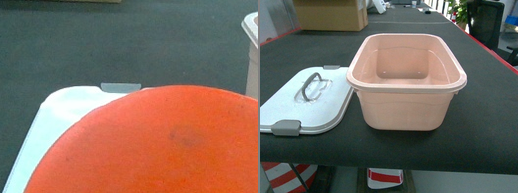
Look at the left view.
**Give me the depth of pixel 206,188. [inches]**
about 2.6 in

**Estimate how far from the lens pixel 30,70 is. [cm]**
about 75.1 cm

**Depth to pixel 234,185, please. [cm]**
about 6.6 cm

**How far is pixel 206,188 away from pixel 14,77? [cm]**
about 69.2 cm

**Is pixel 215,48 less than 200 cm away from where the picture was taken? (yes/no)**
yes

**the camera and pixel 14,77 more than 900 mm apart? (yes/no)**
no

